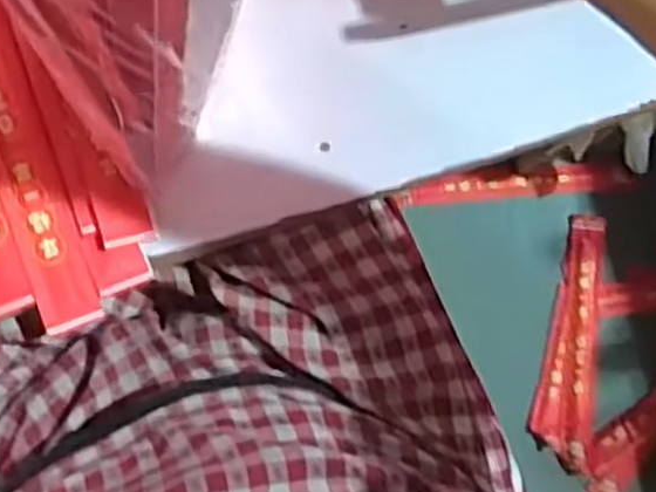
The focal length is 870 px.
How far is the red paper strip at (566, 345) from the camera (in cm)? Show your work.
Edges: (581, 215), (564, 469)
Physical size ≈ 28.5 cm
Apparent size = √((581 − 564)² + (469 − 215)²) = 255 px
Distance = focal length × physical size ÷ apparent size = 870 × 28.5 ÷ 255 = 97.2 cm
